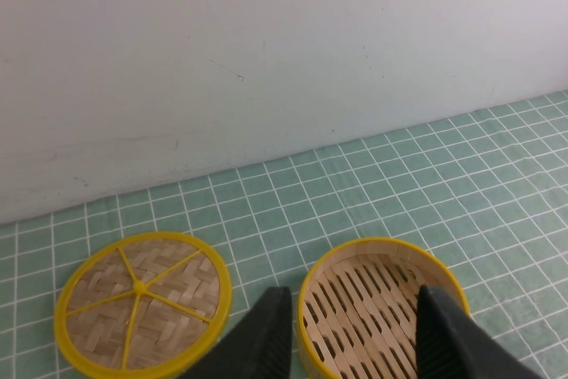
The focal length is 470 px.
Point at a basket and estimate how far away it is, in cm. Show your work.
Position in the image: (141, 316)
Edge pixels: (57, 305), (229, 305)
Size in the image = 229 - 57 = 172 px
Real size ≈ 22.5 cm
Distance from the camera = focal length × real size / size in the image = 470 × 22.5 / 172 = 61.5 cm
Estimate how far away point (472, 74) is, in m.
0.896
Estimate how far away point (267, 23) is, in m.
0.660
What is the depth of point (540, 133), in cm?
94.9
